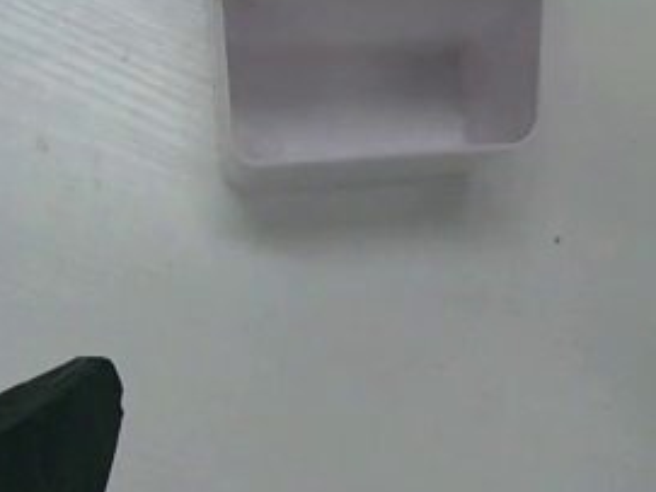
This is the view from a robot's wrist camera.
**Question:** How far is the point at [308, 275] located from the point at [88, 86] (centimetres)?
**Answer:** 9.9 centimetres.

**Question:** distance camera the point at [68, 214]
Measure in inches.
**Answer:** 13.0 inches.

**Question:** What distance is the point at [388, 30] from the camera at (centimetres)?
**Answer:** 31.1 centimetres.

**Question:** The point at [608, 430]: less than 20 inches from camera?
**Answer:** Yes.

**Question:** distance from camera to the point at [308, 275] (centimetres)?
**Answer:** 34.0 centimetres.

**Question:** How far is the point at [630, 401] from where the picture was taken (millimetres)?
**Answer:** 353 millimetres.

